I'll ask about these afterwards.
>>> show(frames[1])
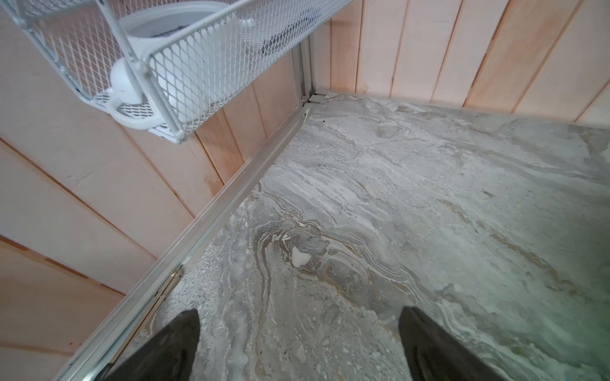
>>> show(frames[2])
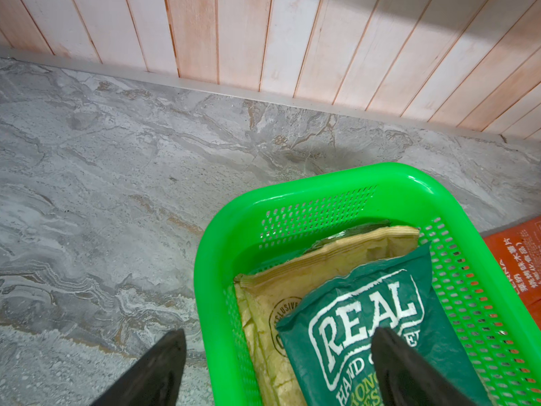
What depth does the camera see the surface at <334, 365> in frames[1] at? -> 0.159 meters
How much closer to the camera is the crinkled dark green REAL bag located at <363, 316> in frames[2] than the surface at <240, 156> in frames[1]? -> 0.161 meters
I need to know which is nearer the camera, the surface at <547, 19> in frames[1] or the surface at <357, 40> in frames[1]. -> The surface at <547, 19> in frames[1]
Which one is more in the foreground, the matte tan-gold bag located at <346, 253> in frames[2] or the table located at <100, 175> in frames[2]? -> The matte tan-gold bag
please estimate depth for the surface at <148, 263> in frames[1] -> 0.278 meters
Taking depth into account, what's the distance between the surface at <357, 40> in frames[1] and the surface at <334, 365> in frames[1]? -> 0.430 meters
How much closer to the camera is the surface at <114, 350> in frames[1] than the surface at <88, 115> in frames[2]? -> 0.129 meters
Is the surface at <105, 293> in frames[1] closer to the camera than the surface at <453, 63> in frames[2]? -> Yes
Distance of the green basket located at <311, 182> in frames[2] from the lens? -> 0.206 meters
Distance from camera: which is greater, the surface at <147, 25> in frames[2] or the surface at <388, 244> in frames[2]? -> The surface at <147, 25> in frames[2]
